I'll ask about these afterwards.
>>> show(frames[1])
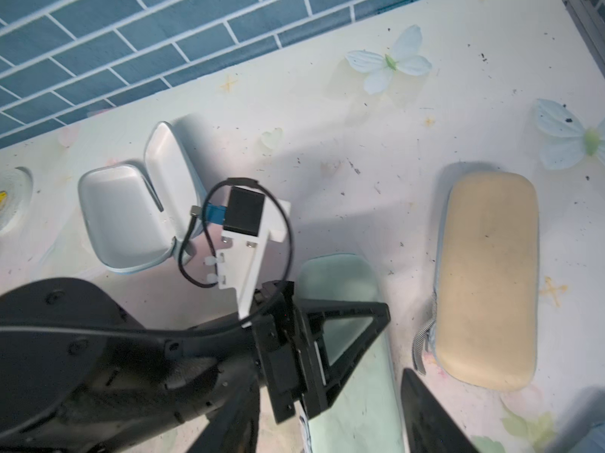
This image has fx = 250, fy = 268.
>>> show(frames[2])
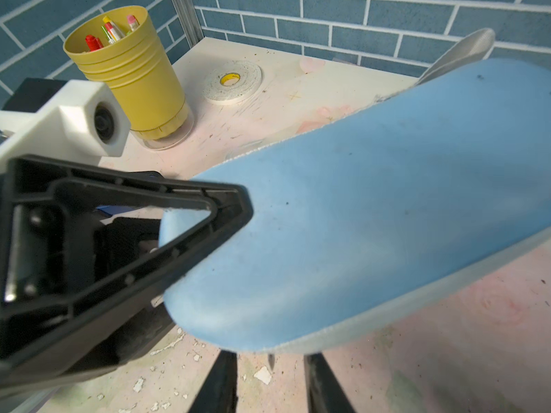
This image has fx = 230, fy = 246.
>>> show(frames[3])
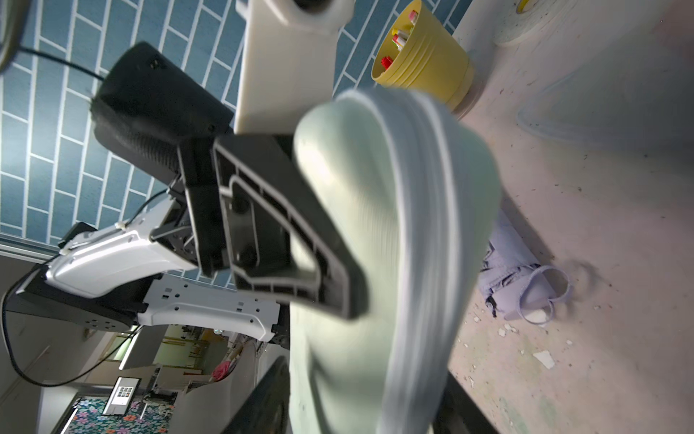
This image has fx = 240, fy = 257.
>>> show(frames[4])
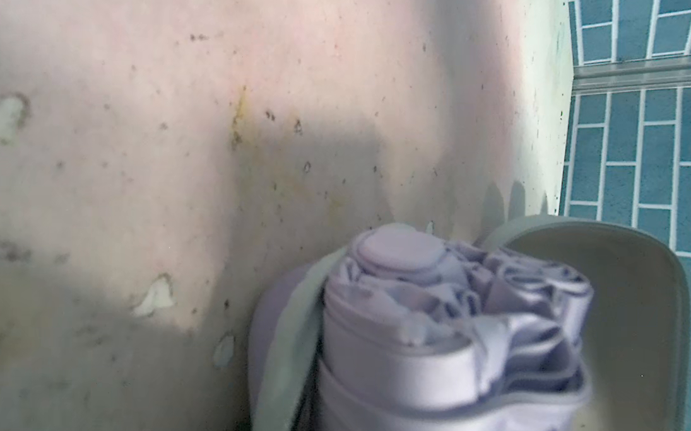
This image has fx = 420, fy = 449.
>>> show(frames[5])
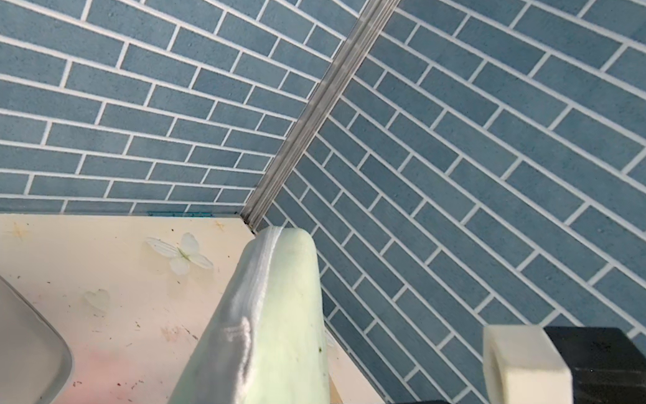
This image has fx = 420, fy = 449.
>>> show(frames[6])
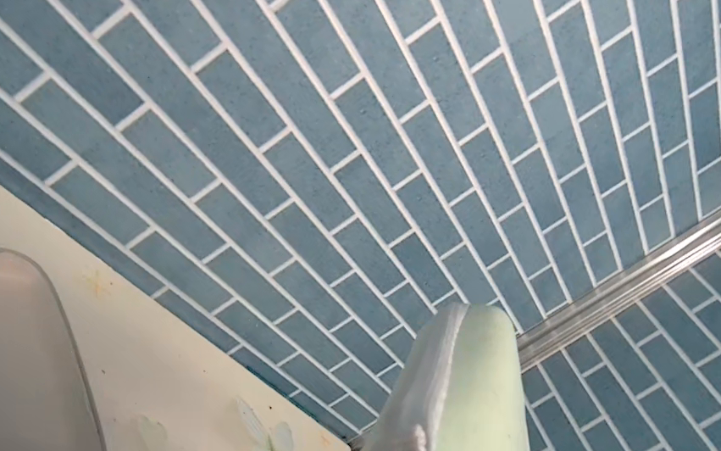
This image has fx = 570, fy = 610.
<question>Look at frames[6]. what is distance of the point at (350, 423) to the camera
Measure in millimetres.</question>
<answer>819</answer>
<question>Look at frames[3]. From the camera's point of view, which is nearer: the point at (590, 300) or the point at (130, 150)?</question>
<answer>point at (130, 150)</answer>
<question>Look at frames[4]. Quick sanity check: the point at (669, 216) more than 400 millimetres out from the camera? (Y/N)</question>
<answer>Y</answer>
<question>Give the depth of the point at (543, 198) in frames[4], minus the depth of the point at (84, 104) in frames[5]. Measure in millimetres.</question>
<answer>72</answer>
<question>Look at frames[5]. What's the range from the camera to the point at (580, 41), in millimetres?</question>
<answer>643</answer>
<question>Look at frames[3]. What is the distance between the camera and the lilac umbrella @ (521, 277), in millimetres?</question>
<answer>240</answer>
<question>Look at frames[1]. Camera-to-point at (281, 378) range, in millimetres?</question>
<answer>149</answer>
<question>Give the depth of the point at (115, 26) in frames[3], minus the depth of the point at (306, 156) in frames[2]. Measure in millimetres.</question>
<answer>337</answer>
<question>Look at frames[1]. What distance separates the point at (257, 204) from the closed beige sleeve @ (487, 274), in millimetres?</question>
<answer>194</answer>
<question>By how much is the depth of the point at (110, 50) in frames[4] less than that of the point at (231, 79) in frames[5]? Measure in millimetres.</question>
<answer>574</answer>
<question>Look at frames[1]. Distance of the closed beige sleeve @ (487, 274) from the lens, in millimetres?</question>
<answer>201</answer>
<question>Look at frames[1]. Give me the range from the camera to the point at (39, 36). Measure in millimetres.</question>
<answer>428</answer>
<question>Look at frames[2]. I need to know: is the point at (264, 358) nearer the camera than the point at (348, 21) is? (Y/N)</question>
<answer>Y</answer>
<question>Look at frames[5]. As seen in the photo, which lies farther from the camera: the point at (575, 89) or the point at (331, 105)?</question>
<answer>point at (331, 105)</answer>
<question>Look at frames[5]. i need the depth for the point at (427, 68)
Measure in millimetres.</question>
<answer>734</answer>
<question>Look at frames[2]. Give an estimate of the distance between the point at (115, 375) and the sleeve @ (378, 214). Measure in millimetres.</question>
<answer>308</answer>
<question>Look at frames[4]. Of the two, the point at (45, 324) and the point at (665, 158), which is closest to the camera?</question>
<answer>point at (45, 324)</answer>
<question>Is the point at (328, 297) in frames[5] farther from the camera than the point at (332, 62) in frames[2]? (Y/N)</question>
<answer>Y</answer>
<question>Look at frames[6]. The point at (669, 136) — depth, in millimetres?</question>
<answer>660</answer>
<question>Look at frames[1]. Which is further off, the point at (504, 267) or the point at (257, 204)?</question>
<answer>point at (504, 267)</answer>
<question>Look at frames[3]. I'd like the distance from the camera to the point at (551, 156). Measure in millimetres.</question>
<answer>284</answer>
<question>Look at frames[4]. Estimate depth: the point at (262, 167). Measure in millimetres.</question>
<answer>94</answer>
